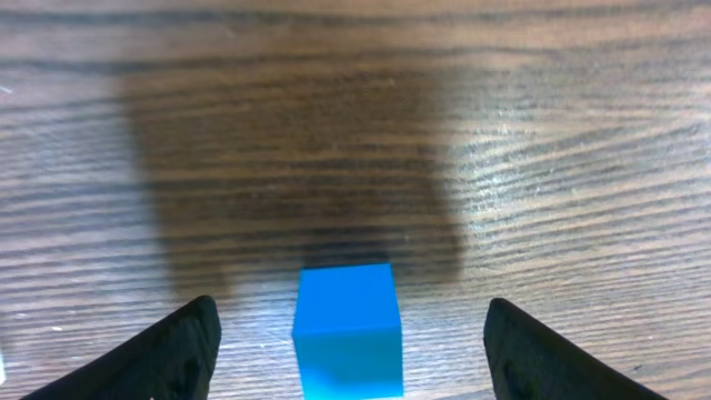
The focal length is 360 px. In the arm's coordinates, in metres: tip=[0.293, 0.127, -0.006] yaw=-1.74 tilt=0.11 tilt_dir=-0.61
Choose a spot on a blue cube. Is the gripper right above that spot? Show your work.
Blue cube: pixel (347, 327)
Going straight down, the gripper lands at: (355, 315)
Error right in the picture ~ -0.002 m
Error up in the picture ~ 0.007 m, after correcting for the viewing angle (in raw pixels, the point is below the landing spot)
Picture right, in the arm's axes = (cos(yaw), sin(yaw)) = (cos(-1.74), sin(-1.74)) = (-0.168, -0.986)
Picture up, in the arm's axes = (-sin(yaw), cos(yaw)) = (0.986, -0.168)
Move = error right * picture right + error up * picture up = -0.002 * (-0.168, -0.986) + 0.007 * (0.986, -0.168) = (0.007, 0.001) m
New position = tip + move = (0.293, 0.127) + (0.007, 0.001) = (0.300, 0.128) m
Length of the move = sqrt(0.007**2 + 0.001**2) = 0.007 m
Lined up (within 0.02 m)? 0.007 < 0.02, so yes
